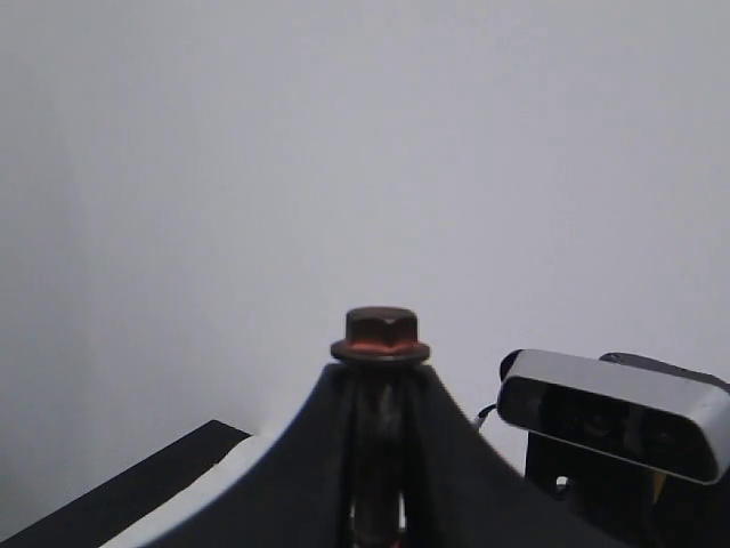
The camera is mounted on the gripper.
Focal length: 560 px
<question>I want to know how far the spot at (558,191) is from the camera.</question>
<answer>60.3 centimeters</answer>
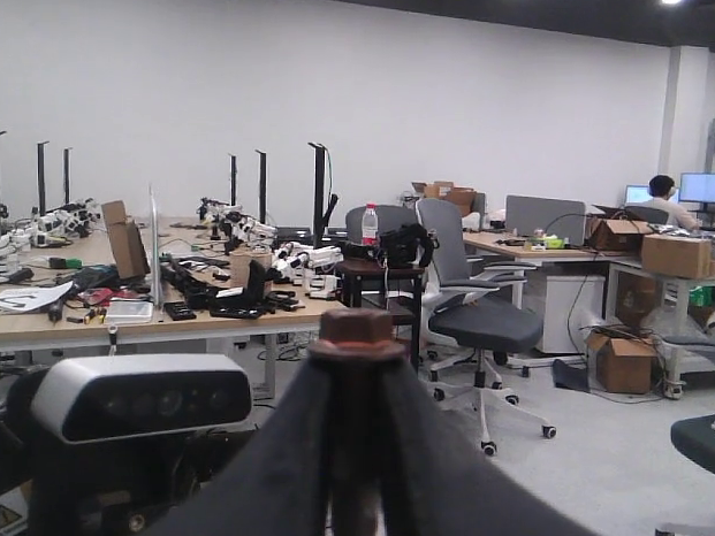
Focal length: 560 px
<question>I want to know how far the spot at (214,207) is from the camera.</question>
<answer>352.0 centimeters</answer>
